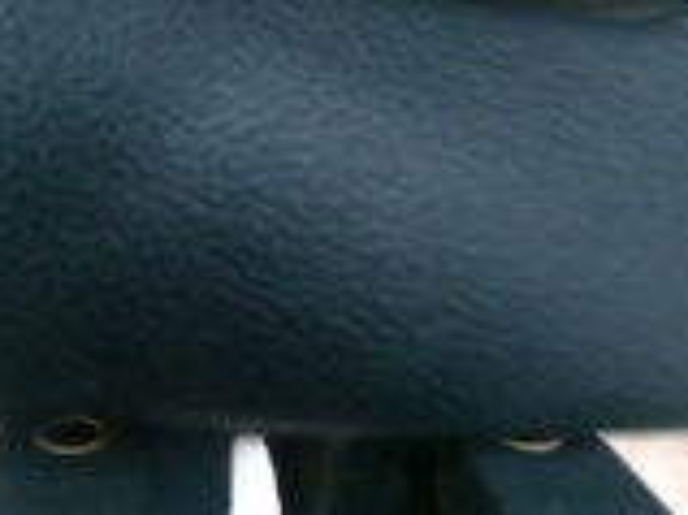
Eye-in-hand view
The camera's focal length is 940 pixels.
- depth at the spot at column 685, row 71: 8cm
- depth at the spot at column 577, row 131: 7cm
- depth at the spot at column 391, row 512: 9cm
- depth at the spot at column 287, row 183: 7cm
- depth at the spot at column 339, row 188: 7cm
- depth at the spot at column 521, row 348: 8cm
